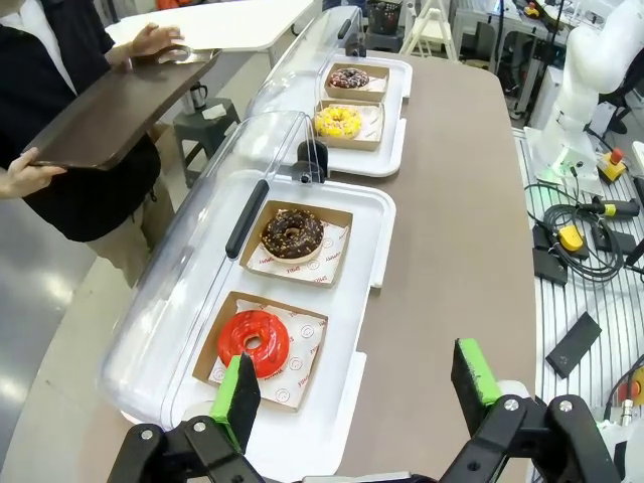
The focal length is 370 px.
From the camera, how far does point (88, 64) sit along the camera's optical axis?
0.605 meters

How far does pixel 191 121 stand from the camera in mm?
1610

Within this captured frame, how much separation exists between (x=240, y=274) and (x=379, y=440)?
30.2cm

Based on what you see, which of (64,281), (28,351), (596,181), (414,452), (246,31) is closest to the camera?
(414,452)

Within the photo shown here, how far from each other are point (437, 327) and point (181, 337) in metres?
0.334

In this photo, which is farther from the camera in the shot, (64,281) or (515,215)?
(64,281)

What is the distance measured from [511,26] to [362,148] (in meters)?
1.682

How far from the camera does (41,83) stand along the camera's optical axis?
520 mm

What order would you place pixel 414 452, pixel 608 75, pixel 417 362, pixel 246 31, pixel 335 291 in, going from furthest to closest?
pixel 246 31 → pixel 608 75 → pixel 335 291 → pixel 417 362 → pixel 414 452

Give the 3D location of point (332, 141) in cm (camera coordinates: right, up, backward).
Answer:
(2.2, 20.2, -68.3)

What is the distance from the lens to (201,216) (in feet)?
1.304

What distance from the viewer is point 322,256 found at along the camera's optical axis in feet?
1.795

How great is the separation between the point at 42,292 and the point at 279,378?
5.899 ft

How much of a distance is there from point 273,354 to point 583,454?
0.395 metres

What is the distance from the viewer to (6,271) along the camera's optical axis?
161.0 centimetres

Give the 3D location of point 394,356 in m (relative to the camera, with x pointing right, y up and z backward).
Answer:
(0.098, -0.146, -0.461)

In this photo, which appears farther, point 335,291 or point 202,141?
point 202,141

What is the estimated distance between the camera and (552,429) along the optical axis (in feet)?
0.253

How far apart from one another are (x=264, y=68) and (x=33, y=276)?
7.148ft

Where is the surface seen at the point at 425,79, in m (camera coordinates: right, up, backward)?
(0.272, 0.434, -0.857)

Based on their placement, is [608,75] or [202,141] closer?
[608,75]

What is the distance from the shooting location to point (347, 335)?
47.2 cm

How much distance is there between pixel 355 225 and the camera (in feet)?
1.897
